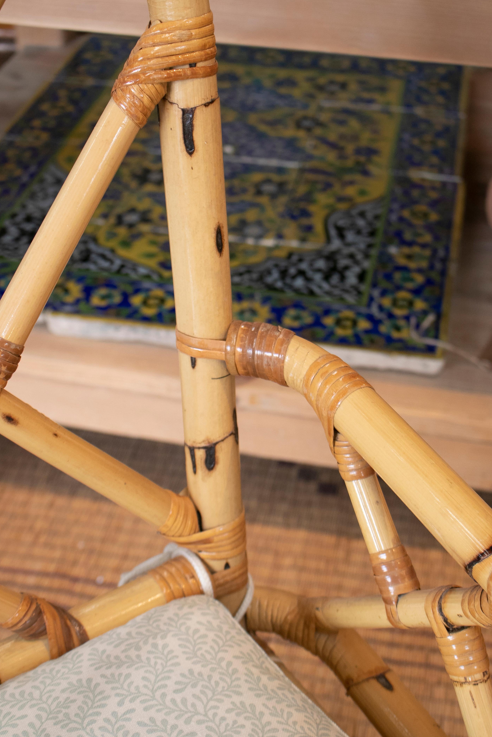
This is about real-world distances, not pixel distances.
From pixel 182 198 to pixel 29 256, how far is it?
10cm

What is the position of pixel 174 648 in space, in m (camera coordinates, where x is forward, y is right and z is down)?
(0.48, -0.05, 0.19)

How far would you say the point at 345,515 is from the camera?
4.11 ft

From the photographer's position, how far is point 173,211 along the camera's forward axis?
47 cm

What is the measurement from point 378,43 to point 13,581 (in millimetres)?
953

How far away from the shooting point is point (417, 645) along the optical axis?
42.0 inches

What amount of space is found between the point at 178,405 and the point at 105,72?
3.44 ft

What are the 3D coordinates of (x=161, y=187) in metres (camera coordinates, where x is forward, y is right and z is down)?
(1.38, -0.16, -0.35)

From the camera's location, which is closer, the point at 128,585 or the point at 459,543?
the point at 459,543

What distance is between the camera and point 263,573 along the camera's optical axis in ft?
3.79

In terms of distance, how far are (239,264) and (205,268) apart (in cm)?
70

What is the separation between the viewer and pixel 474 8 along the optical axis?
594 millimetres

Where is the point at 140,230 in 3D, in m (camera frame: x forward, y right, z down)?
(1.24, -0.19, -0.24)

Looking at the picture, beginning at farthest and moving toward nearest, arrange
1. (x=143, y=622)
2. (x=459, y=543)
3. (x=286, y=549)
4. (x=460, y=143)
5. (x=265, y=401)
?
1. (x=460, y=143)
2. (x=286, y=549)
3. (x=265, y=401)
4. (x=143, y=622)
5. (x=459, y=543)

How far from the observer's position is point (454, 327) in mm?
1132

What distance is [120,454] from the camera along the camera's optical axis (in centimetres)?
136

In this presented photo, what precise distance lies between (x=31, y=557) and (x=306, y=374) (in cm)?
88

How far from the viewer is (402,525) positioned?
1.23 metres

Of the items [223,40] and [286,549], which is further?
[286,549]

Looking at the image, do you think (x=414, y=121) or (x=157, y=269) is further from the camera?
(x=414, y=121)

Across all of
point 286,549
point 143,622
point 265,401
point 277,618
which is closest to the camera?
point 143,622

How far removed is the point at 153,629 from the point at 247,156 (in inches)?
45.0

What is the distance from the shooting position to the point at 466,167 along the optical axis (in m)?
1.63
